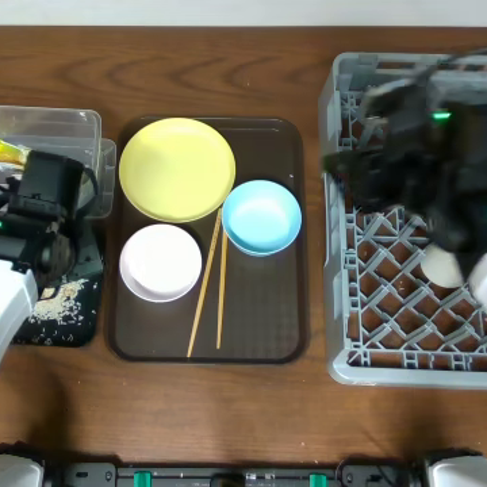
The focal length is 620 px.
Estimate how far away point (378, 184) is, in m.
0.661
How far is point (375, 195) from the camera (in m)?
0.665
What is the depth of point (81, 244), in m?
0.717
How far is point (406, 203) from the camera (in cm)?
63.2
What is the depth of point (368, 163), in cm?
64.5
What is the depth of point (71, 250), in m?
0.670
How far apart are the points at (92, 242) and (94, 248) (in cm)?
0.6
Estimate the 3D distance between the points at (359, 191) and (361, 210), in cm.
2.2
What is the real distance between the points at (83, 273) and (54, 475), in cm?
23.2
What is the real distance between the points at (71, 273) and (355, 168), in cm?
33.8
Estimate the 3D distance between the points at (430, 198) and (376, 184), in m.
0.075
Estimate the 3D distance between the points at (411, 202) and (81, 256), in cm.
36.6
